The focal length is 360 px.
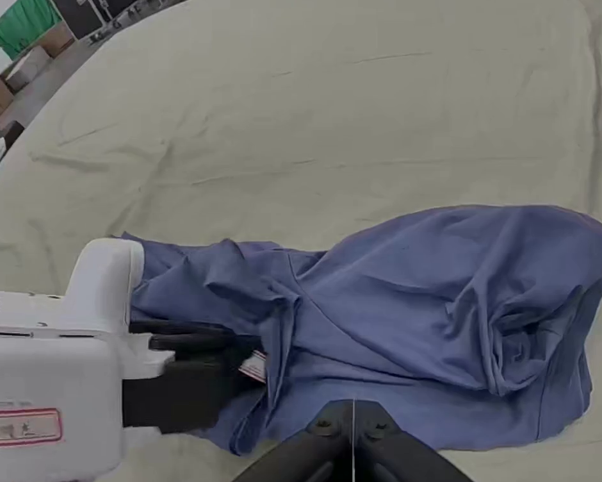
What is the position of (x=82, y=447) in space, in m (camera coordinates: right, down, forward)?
(-0.094, 0.083, 0.120)

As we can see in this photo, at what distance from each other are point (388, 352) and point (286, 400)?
8.1 centimetres

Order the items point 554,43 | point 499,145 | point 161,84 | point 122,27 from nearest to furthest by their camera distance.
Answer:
point 499,145, point 554,43, point 161,84, point 122,27

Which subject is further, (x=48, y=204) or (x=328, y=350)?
(x=48, y=204)

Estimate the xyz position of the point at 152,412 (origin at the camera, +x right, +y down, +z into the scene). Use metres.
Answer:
(-0.075, 0.082, 0.158)

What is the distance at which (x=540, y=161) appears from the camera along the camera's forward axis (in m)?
0.289

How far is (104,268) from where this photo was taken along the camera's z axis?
0.519 feet

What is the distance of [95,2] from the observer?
12.432 ft

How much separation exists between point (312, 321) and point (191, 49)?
0.772 m

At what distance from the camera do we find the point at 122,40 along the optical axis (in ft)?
3.954

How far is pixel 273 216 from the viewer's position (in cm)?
35.8

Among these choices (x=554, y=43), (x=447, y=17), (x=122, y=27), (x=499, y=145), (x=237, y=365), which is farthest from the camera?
(x=122, y=27)

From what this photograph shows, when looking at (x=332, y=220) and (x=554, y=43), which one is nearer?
(x=332, y=220)

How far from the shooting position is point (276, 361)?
235 mm

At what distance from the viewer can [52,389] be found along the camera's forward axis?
0.114m

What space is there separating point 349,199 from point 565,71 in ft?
1.101

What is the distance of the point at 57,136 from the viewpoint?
779 millimetres

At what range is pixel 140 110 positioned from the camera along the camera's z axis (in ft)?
2.100

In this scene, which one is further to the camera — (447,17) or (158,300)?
(447,17)

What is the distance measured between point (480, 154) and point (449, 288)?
0.178 meters

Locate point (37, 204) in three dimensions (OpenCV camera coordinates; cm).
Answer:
(-51.8, -7.5, 59.9)

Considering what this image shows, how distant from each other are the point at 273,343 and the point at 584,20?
668 millimetres

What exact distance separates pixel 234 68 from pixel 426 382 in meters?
0.589
